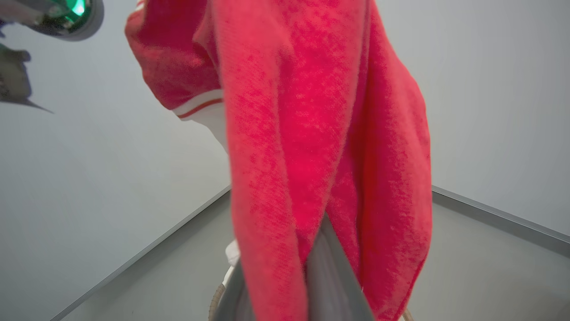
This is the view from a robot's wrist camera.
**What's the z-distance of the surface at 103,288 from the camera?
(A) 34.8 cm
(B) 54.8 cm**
(B)

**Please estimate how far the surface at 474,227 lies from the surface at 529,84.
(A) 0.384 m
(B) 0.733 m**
(A)

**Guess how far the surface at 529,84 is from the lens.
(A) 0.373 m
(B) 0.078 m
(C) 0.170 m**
(A)

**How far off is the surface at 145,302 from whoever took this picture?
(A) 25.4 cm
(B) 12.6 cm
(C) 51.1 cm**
(C)

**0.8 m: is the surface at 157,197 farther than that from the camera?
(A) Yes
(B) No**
(B)

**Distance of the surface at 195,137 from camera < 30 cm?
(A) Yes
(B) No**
(B)

